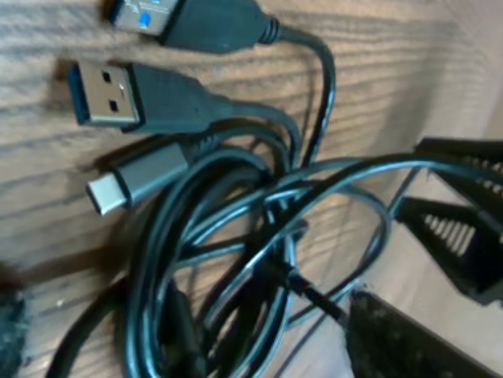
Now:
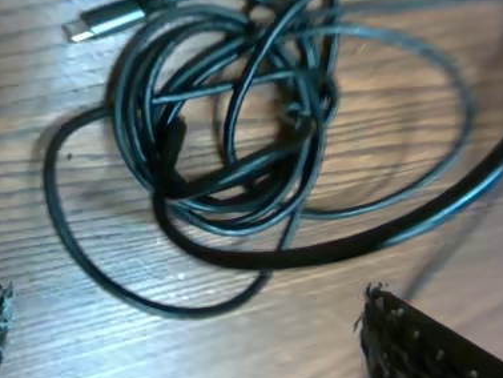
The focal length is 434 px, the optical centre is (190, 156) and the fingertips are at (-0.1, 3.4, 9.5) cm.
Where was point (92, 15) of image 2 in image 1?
[126, 164]
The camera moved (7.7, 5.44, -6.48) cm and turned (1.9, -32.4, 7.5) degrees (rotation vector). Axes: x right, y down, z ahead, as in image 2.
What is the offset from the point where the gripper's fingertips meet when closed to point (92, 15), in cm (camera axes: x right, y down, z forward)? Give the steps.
Same point in image 1: (126, 164)
Lens distortion: small
Without the rotation = (126, 164) rotated by (-1.9, 32.4, -7.5) degrees = (386, 172)
Parallax in x = 386 - 92 = 294 px
Pixels from centre = 386 - 190 = 196 px
Depth = (focal length * move right - pixels from centre * move ahead) / parallax = (434 * 7.7 - 196 * (-6.48)) / 294 = (3341.8 - (-1270.08)) / 294 = 4611.88 / 294 = 15.7 cm
Right of the camera = (x - centre x) * depth / focal length = (92 - 190) * 15.7 / 434 = -3.5 cm
Down from the camera = (y - centre y) * depth / focal length = (15 - 156) * 15.7 / 434 = -5.1 cm
From the fingertips = (right, down, depth) - fingertips = (-3.5, -5.1, 15.7) - (-0.1, 3.4, 9.5) = (-3.4, -8.5, 6.2) cm
Between the fingers? no
